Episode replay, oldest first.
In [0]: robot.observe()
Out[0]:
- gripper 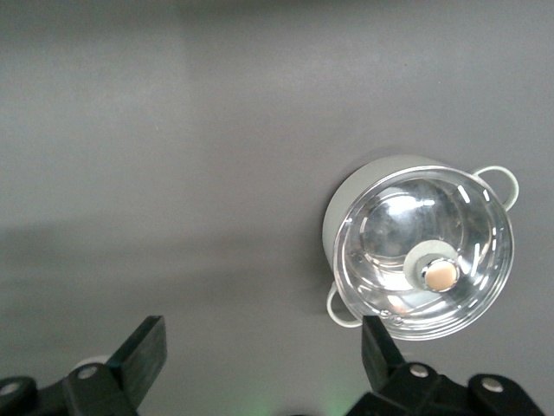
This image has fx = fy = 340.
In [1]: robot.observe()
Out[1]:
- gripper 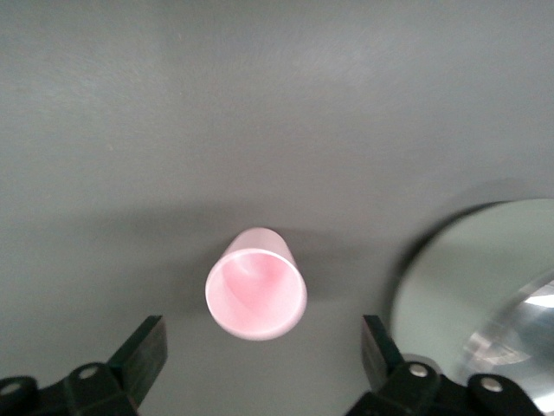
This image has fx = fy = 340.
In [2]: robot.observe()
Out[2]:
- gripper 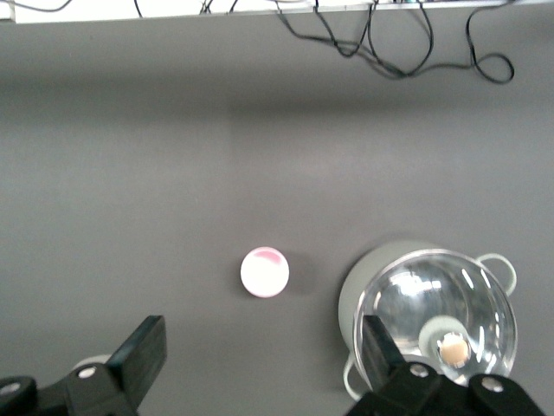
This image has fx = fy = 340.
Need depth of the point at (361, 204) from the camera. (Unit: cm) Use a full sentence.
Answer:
The depth of the point at (361, 204) is 61.9 centimetres.
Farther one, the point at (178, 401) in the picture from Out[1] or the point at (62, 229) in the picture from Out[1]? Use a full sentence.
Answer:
Between the point at (178, 401) in the picture from Out[1] and the point at (62, 229) in the picture from Out[1], the one lying at greater depth is the point at (178, 401) in the picture from Out[1].
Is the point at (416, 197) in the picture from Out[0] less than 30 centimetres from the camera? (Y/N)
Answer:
N.
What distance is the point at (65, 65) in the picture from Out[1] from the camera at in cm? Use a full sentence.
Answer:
The range from the camera to the point at (65, 65) in the picture from Out[1] is 29.0 centimetres.
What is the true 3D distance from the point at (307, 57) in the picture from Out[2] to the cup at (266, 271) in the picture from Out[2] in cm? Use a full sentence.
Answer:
A straight line from the point at (307, 57) in the picture from Out[2] to the cup at (266, 271) in the picture from Out[2] would be 39.8 centimetres long.
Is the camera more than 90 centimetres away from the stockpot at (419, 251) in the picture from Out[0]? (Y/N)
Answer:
N.
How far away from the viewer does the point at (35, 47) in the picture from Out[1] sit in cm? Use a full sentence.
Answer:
The range from the camera to the point at (35, 47) in the picture from Out[1] is 28.6 centimetres.
